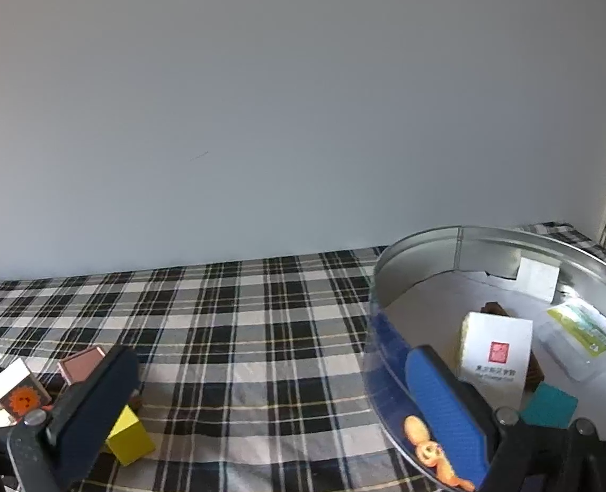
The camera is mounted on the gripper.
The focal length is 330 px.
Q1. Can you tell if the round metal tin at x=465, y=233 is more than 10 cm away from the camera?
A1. Yes

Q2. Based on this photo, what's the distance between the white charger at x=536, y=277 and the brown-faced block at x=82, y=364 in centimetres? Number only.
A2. 41.6

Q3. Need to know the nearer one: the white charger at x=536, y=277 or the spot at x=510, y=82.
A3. white charger at x=536, y=277

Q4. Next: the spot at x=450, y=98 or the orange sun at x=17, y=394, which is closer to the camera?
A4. orange sun at x=17, y=394

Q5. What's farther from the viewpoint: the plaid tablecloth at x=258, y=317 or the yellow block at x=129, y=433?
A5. plaid tablecloth

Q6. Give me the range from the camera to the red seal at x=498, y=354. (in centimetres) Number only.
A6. 14.2

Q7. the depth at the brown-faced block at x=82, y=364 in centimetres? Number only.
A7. 19.3

